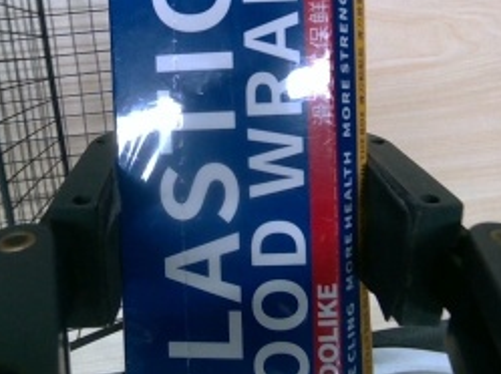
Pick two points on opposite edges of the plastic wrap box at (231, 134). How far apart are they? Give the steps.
Actual size ≈ 4.6 cm
Edges: (117, 140), (354, 129)
Apparent size = sqrt((354 - 117)^2 + (140 - 129)^2) = 237 px
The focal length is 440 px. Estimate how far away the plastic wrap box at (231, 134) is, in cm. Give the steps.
Distance = focal length * actual size / apparent size = 440 * 4.6 / 237 = 8.5 cm
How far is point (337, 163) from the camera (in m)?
0.084
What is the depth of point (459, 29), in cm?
33.7
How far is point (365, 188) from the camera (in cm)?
8.8
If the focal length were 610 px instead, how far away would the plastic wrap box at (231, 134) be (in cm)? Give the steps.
Distance = focal length * actual size / apparent size = 610 * 4.6 / 237 = 11.8 cm
